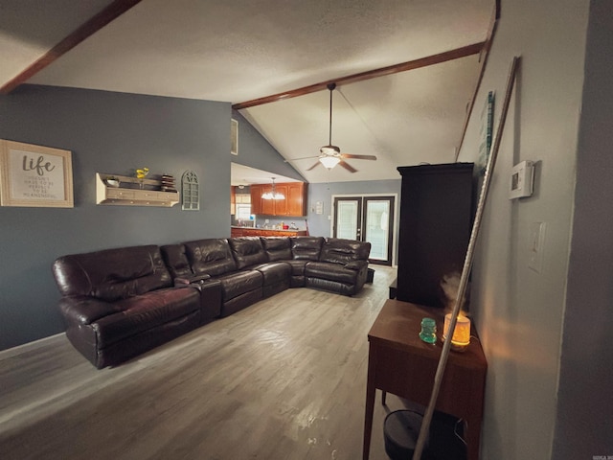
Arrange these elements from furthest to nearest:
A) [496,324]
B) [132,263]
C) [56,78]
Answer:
[132,263] → [56,78] → [496,324]

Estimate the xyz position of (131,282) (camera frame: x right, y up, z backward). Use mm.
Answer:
(-1985, -593, -2865)

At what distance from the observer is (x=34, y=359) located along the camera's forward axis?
2.27 metres

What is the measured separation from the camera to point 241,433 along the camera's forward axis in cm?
158

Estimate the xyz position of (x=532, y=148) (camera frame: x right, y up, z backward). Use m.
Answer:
(0.69, 0.25, -0.77)

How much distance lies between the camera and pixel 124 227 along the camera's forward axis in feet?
10.3

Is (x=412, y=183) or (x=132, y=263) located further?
(x=132, y=263)

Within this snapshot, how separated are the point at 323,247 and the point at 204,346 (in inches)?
120

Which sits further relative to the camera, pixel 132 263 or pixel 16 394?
pixel 132 263

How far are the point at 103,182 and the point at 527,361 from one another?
147 inches

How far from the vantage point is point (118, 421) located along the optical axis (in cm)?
164

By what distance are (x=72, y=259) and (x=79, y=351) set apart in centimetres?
89

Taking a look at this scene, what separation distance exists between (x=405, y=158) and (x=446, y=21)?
3700 mm

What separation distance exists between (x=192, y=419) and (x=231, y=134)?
4312mm

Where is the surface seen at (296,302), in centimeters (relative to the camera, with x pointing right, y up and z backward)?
(-16, -112, -389)

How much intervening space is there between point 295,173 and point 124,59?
5225 mm

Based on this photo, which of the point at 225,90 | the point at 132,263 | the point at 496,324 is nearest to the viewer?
the point at 496,324

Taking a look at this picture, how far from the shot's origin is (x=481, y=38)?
95.6 inches

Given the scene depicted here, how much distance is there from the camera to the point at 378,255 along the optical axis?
7.04 metres

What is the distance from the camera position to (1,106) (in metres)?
2.20

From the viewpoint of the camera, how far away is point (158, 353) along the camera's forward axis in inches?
95.3

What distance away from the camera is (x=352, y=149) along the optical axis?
5781mm

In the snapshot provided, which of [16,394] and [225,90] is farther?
[225,90]
